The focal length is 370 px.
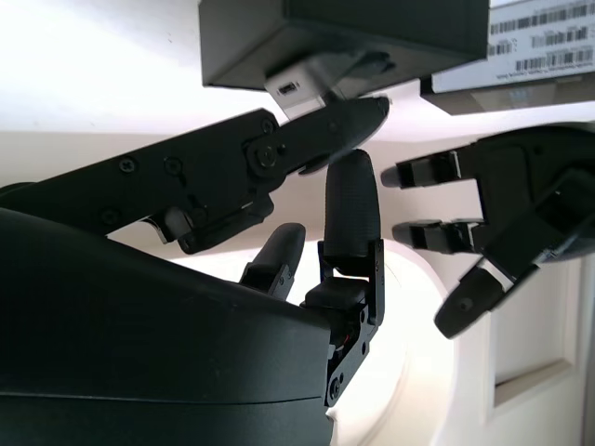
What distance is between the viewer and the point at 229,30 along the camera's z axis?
13.6 cm

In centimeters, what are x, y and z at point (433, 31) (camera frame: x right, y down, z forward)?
(4.5, -6.7, 12.6)

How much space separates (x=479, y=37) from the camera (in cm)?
13.8

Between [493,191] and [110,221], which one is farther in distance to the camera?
[493,191]

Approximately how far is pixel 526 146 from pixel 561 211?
46mm

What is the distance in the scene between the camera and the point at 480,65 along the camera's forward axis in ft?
0.650

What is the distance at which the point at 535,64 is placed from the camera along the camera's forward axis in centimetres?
18.5

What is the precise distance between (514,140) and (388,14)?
14.9 centimetres

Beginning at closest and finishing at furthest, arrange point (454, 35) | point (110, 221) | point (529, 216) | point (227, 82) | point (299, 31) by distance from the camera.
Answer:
point (110, 221), point (299, 31), point (454, 35), point (227, 82), point (529, 216)

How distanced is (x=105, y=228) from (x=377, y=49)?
4.11 inches

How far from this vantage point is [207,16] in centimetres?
15.7

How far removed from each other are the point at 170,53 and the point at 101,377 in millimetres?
228

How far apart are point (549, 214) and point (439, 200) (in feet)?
3.413

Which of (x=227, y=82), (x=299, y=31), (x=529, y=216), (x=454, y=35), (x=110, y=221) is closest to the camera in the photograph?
(x=110, y=221)

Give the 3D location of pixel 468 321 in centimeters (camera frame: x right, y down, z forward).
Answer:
(9.8, 5.8, 21.9)

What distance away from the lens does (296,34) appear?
0.110 meters

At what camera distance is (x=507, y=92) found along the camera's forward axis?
21.0 centimetres

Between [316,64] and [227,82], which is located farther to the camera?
[227,82]

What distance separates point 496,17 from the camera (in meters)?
0.189

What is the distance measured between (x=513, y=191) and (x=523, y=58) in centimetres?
7.8

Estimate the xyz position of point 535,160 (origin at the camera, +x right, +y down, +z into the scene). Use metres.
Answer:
(0.136, -0.038, 0.215)

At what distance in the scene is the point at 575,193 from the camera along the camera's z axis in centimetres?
19.3

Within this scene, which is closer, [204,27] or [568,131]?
[204,27]
